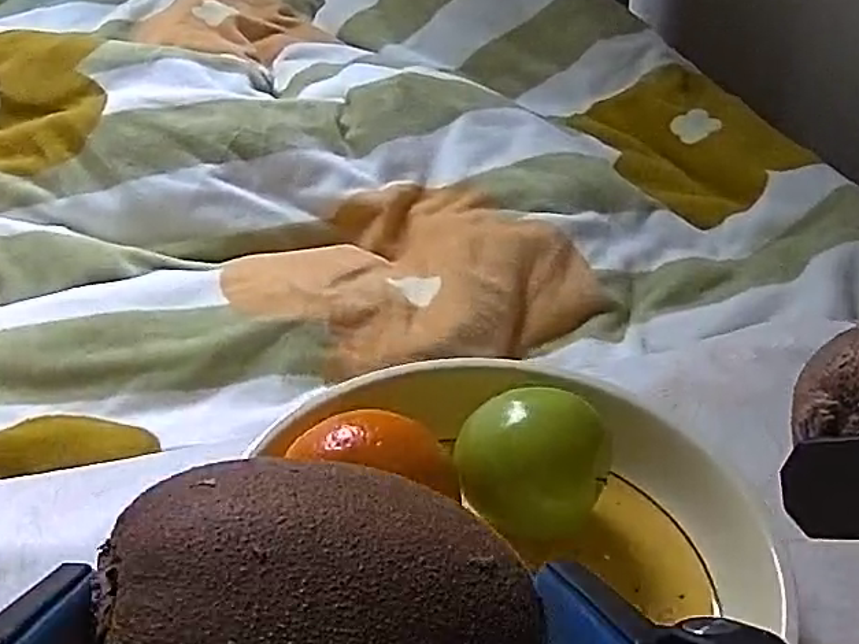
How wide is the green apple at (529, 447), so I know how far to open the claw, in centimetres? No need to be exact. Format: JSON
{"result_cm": 5}

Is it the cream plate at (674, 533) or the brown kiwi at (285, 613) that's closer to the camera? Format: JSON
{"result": "brown kiwi"}

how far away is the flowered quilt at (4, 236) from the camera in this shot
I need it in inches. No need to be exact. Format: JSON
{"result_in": 32}

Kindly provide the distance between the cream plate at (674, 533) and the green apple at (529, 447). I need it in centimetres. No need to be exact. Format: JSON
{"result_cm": 7}

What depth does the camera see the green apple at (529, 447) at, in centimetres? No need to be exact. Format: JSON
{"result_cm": 34}

